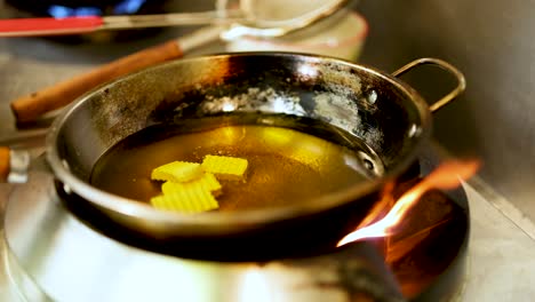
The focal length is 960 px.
> Please report the distance between the lens and the wooden utensil handle at column 89, row 81. Use centimeters.
101.0
> Tell me the distance from the viewpoint to the potato piece at column 186, row 201. Use centimeters.
76.2
> Range to the pan's metal handle at column 444, row 68 in centimeters?
82.8
> How far off is point column 10, row 56 from whoever took this picture in centimeters?
120.5
> please estimate depth for point column 321, row 183
Use centimeters.
82.9
